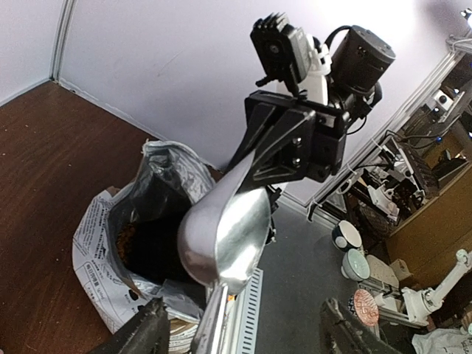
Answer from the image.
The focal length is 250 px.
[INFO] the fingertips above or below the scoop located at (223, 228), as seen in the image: below
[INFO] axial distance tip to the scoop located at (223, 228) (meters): 0.05
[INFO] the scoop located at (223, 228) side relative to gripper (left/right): left
